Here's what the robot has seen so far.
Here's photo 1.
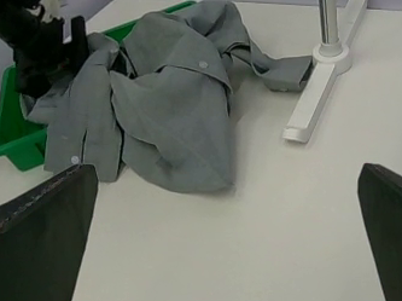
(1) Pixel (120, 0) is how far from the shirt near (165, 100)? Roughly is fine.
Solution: Roughly 60 cm.
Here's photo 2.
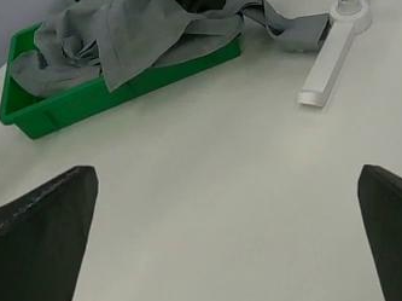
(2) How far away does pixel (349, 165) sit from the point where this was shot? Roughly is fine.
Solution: That's 51 cm.
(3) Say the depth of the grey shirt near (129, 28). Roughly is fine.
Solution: I'd estimate 65 cm.
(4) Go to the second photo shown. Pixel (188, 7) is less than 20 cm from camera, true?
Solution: nope
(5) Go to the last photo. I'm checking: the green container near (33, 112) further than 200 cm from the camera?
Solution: nope
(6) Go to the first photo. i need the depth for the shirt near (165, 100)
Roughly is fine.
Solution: Around 60 cm.
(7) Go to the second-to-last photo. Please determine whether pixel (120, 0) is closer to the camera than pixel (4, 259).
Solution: nope
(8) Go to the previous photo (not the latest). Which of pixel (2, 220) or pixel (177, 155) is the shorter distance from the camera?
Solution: The closer one is pixel (2, 220).
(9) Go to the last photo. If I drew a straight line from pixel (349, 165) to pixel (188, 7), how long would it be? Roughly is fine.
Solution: About 25 cm.
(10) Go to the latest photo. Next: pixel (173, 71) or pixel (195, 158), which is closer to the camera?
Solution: Pixel (195, 158).
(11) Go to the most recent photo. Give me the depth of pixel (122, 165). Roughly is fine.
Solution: Roughly 63 cm from the viewpoint.
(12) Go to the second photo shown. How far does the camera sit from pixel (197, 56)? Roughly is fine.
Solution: About 66 cm.
